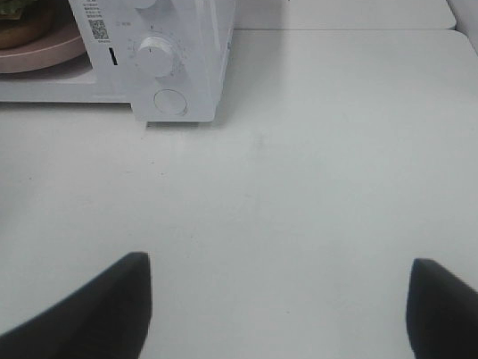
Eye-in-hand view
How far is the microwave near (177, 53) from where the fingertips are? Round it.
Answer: Looks like 0.38m.
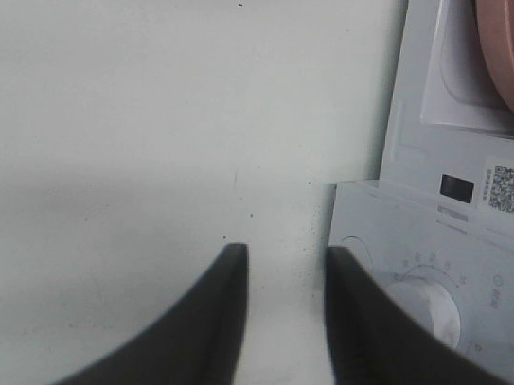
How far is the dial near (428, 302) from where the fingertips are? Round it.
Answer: Looks like 0.12m.
